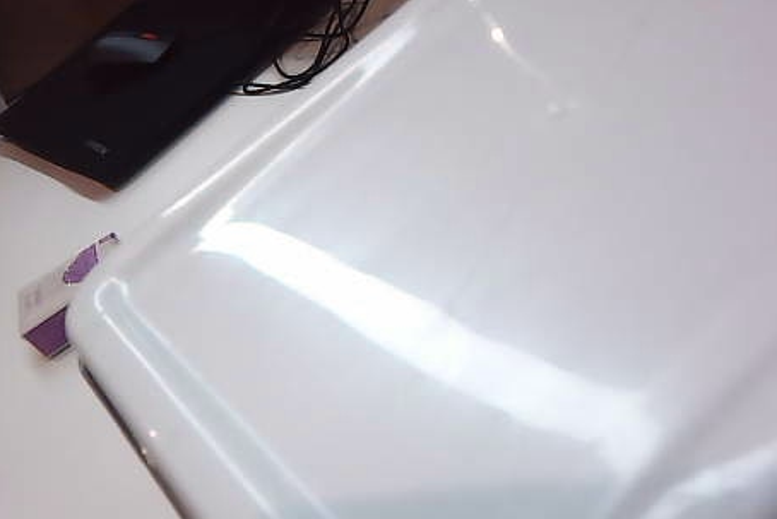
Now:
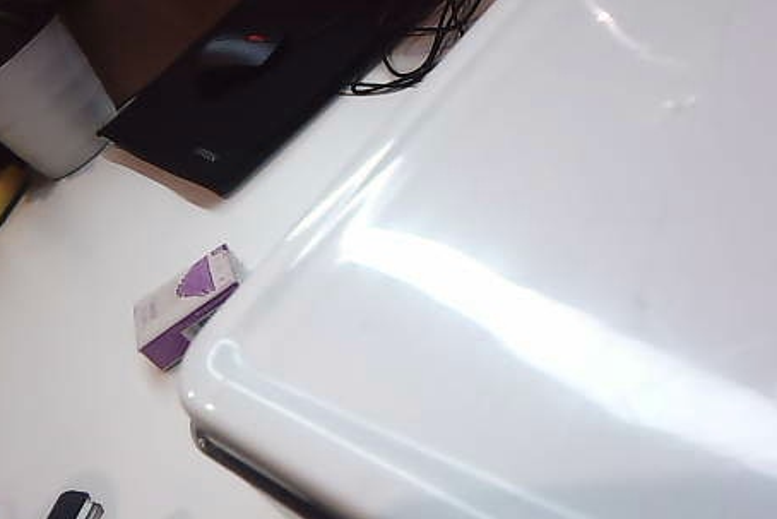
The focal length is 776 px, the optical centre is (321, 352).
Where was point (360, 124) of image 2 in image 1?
[248, 123]
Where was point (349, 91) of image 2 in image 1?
[241, 91]
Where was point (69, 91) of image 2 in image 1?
out of view
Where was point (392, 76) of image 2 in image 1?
[282, 77]
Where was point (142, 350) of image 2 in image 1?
[26, 336]
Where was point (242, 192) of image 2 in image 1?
[132, 186]
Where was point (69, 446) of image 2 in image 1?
out of view
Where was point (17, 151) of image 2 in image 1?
out of view
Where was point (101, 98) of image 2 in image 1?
out of view
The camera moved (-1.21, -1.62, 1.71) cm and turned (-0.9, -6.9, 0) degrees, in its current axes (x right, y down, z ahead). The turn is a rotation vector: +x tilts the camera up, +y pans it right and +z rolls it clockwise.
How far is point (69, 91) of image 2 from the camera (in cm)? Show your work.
Same point in image 1: out of view, so can't triangulate
Estimated depth: about 89.6 cm
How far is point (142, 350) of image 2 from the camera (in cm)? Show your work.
Same point in image 1: (26, 336)
Lens distortion: small
Corrected for the turn = (26, 336) rotated by (0.9, 6.9, 0) degrees = (129, 325)
Shift in y = 325 - 350 = -25 px
Pixels from centre = 325 - 352 = -27 px
Depth = (focal length * move down - pixels from centre * move ahead) / shift = (776 * (-1.62) - (-27) * 1.71) / (-25) = (-1257.12 - (-46.17)) / (-25) = -1210.95 / (-25) = 48.4 cm
